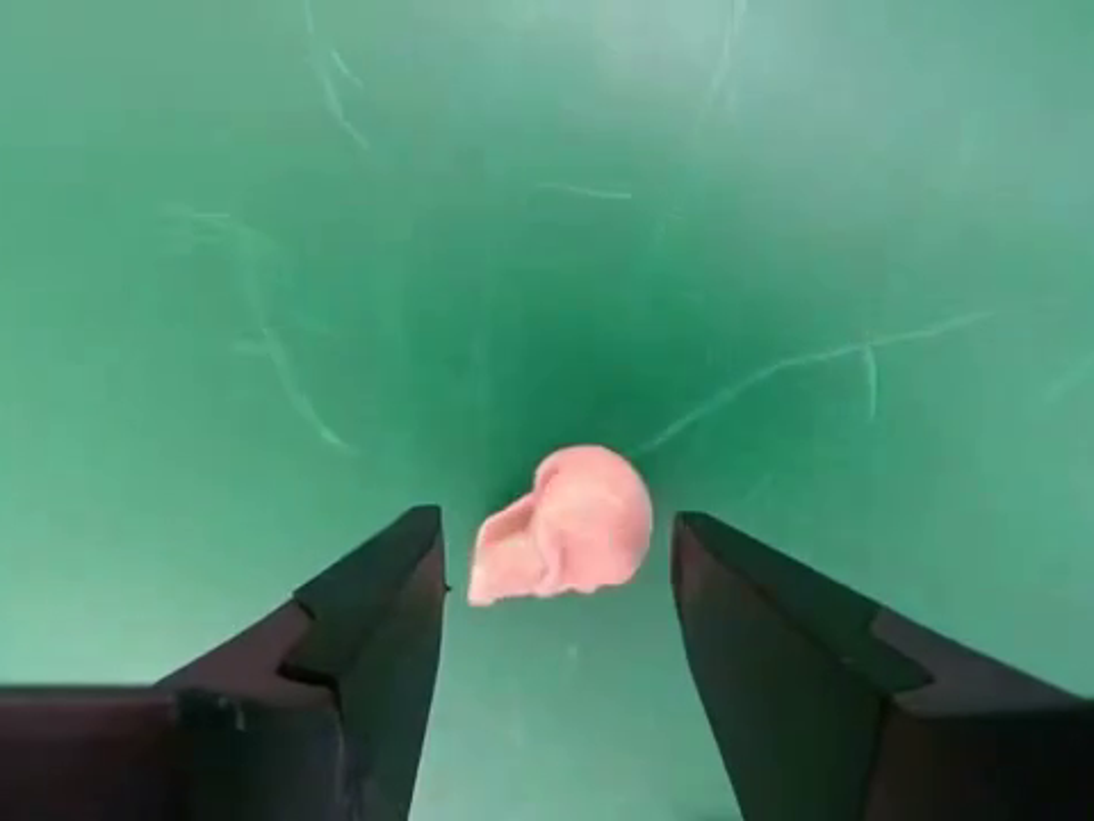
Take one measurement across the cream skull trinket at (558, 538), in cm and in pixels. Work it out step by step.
Real span ≈ 2.2 cm
Opposite edges: (548, 458), (565, 591)
Apparent span = √((565 − 548)² + (591 − 458)²) = 134 px
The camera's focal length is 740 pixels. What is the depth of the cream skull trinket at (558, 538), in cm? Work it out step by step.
Depth = focal length × real span / apparent span = 740 × 2.2 / 134 = 12.1 cm
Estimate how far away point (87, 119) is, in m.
0.12
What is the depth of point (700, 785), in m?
0.14
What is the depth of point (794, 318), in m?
0.12
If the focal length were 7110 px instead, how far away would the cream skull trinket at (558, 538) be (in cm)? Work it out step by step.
Depth = focal length × real span / apparent span = 7110 × 2.2 / 134 = 116.7 cm
